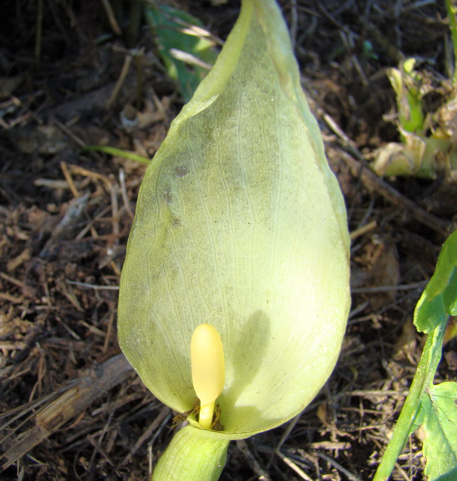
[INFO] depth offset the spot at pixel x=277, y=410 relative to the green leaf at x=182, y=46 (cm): -10.8
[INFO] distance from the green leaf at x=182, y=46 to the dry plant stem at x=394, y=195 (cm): 13.1
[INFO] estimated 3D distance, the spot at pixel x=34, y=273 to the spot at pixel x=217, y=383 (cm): 10.5
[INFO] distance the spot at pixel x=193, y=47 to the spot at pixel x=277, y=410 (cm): 19.6
